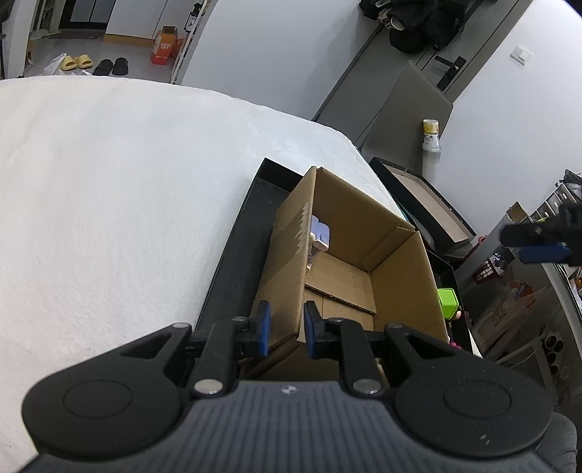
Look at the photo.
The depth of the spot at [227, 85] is 131.4 centimetres.
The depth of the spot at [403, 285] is 28.4 centimetres.
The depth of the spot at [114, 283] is 19.2 centimetres.
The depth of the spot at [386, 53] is 116.5 centimetres.
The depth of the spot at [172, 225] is 26.2 centimetres.
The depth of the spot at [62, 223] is 19.4 centimetres.
